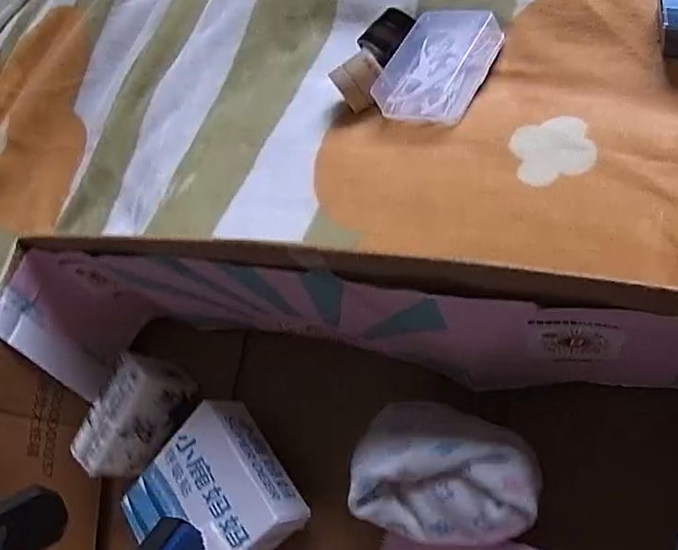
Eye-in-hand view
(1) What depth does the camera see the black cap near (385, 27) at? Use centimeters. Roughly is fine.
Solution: 29 centimeters
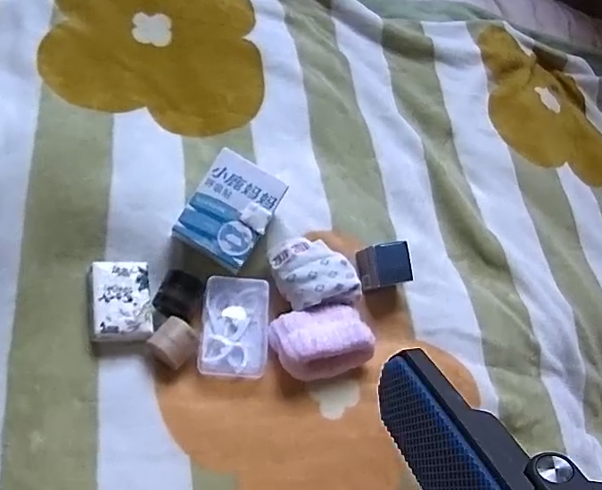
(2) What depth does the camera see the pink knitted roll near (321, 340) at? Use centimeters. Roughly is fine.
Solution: 45 centimeters
